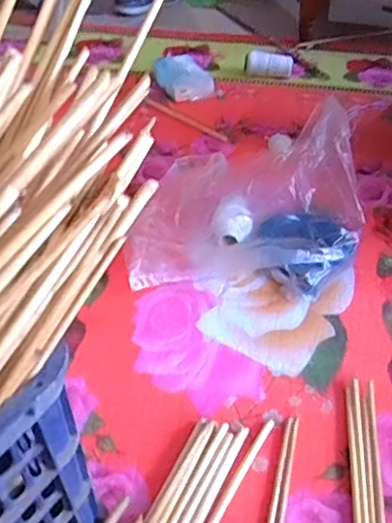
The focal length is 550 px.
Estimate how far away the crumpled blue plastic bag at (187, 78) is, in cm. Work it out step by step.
Edge pixels: (153, 78), (213, 78)
True size ≈ 13.4 cm
Size in the image = 213 − 153 = 60 px
Distance = focal length × true size / size in the image = 550 × 13.4 / 60 = 122.8 cm
